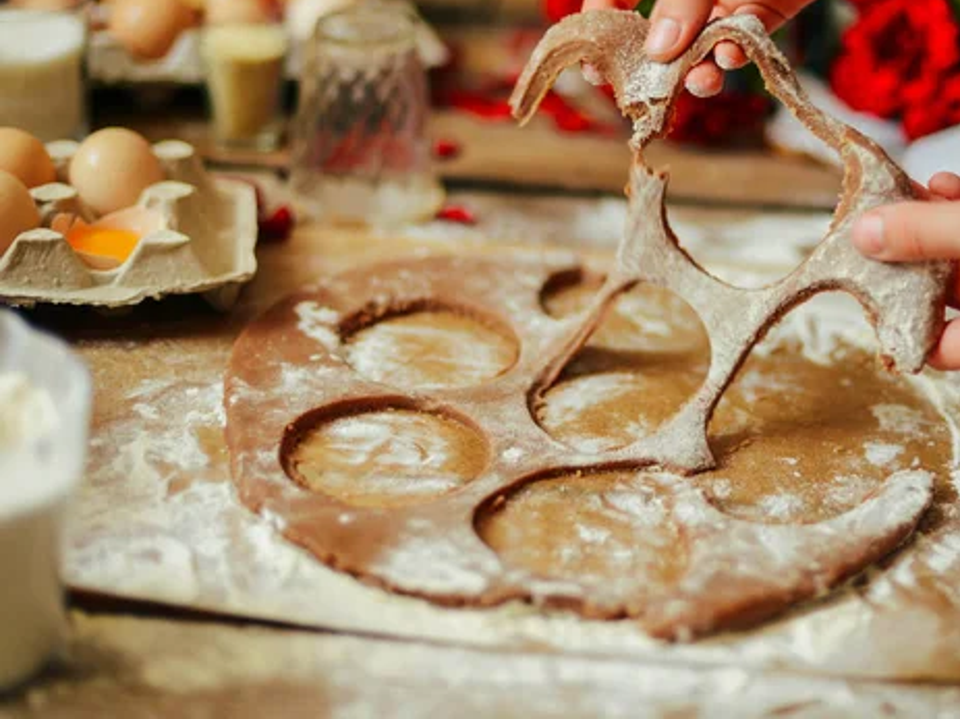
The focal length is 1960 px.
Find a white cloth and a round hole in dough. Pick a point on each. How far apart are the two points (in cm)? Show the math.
White cloth: pixel (948, 148), depth ≈ 98.3 cm
Round hole in dough: pixel (386, 456), depth ≈ 77.3 cm
Gap in the image plane ≈ 29.2 cm
Depth gap = 98.3 − 77.3 = 21.0 cm
Total distance = √(gap in the image plane² + depth gap²) = √(29.2² + 21.0²) = 36.0 cm
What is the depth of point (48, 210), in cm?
83.3
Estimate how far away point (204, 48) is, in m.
0.993
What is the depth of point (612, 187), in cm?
101.3
